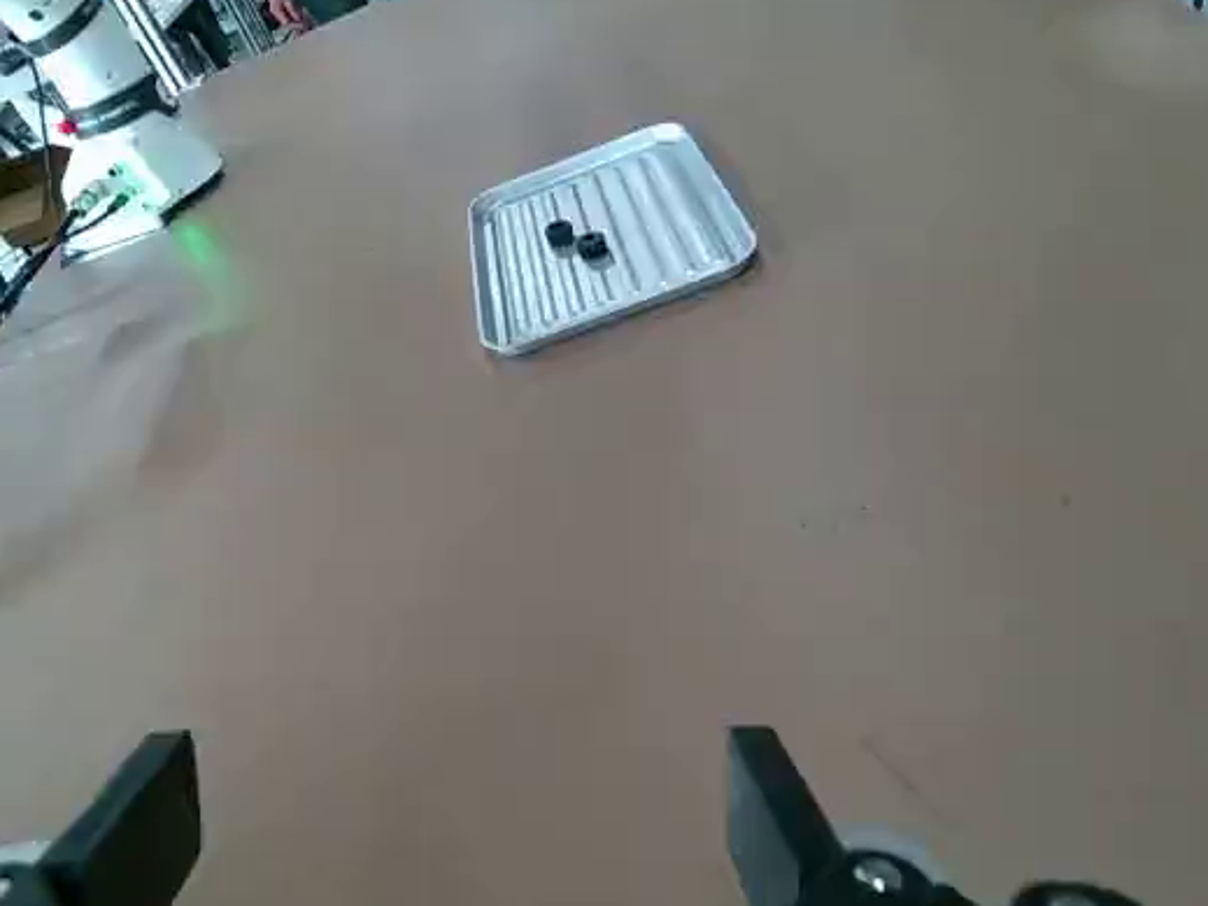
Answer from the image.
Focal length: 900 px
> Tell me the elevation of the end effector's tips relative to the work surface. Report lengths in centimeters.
20.8 cm
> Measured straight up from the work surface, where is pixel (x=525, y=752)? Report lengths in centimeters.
0.0 cm
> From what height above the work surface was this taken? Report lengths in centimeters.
33.7 cm
